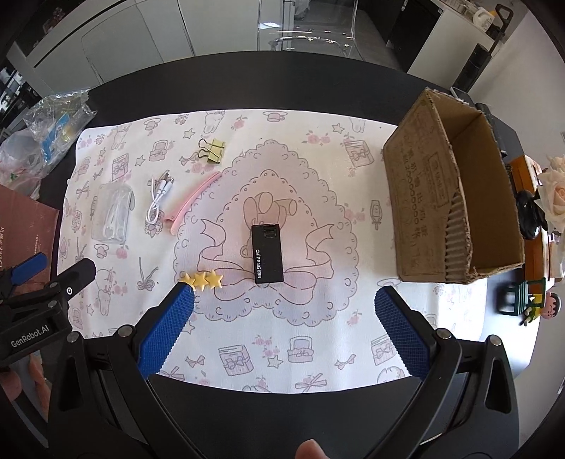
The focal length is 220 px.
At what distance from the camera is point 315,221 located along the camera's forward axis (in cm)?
25.8

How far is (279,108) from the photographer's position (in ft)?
0.99

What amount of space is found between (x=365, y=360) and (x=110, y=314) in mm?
358

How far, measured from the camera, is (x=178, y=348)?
0.22m

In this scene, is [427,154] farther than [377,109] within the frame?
No

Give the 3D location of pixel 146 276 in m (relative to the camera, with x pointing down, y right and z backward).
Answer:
(0.060, -0.174, -0.234)

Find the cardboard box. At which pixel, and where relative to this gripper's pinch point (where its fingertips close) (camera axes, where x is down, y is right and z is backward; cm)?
(420, 198), offset (-6.9, 14.8, -7.3)

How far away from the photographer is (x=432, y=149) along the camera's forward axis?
6.83 inches

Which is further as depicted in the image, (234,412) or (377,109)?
(377,109)

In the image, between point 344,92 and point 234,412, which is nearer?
point 234,412

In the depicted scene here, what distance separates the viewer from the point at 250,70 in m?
0.33

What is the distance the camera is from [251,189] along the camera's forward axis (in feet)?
0.88

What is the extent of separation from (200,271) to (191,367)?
125 mm

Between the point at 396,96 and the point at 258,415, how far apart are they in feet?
1.87

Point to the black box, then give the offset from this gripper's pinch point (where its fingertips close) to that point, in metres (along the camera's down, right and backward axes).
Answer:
[267, 252], offset (-0.010, -0.018, -0.110)

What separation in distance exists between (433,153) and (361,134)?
0.461 ft

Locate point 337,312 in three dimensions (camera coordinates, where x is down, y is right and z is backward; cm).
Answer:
(10.1, 6.5, -24.5)

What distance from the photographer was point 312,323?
0.24 meters

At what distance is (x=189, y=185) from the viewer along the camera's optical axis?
0.865 feet
